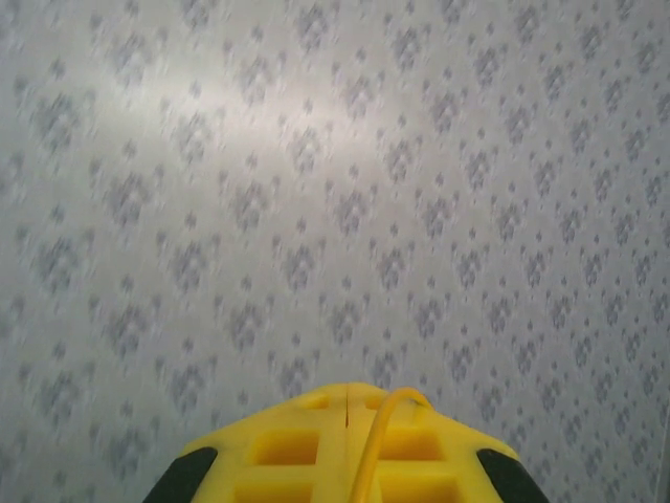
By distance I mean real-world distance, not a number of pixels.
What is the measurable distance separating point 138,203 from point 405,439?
393 mm

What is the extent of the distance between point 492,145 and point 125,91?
1.407 ft

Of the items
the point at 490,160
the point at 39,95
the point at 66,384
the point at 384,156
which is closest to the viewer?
the point at 39,95

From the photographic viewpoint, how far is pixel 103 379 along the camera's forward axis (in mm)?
402

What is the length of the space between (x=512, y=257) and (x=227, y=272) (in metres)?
0.38

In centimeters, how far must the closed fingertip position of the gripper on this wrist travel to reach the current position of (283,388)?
40.0

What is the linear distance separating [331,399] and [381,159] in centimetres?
42.6

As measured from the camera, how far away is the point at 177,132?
0.40 m

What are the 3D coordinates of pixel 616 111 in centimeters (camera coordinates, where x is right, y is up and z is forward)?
(41.1, 20.9, 60.5)

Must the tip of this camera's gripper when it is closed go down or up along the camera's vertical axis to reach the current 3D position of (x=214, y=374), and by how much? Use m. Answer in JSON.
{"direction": "down", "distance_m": 0.096}

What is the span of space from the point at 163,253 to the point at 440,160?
0.34 metres

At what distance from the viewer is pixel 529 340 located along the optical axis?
0.59 m

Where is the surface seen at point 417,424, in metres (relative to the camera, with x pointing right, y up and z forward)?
(0.013, -0.030, 0.071)

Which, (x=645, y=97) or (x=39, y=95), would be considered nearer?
(x=39, y=95)

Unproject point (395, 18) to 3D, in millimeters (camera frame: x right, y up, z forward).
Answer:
(63, 268, 468)

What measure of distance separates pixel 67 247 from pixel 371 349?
34.1 cm

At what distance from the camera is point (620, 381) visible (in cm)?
67.6

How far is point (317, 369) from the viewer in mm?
481

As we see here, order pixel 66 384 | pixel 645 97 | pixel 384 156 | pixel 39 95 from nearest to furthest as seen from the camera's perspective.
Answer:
pixel 39 95
pixel 66 384
pixel 384 156
pixel 645 97

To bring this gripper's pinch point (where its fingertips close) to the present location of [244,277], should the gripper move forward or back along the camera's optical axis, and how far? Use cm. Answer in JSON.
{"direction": "forward", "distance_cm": 34.7}

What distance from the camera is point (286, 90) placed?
435 mm

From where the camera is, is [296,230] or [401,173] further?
[401,173]

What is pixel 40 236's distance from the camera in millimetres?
371

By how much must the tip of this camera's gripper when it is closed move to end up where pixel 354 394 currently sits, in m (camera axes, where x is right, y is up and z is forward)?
(0.002, 0.005, -0.006)

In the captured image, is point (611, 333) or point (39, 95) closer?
point (39, 95)

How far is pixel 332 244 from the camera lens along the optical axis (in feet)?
1.55

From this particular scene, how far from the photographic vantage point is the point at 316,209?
1.510 feet
